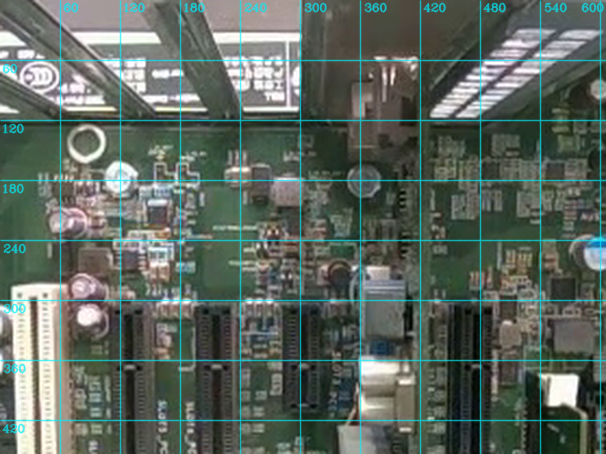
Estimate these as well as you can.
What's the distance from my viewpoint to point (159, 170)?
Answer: Roughly 20.9cm.
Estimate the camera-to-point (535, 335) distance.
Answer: Roughly 20.9cm.
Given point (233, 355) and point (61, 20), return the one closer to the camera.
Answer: Point (61, 20).
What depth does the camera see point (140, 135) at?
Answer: Roughly 20.9cm.
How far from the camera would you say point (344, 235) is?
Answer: Roughly 20.9cm.
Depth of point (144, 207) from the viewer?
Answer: Roughly 20.9cm.
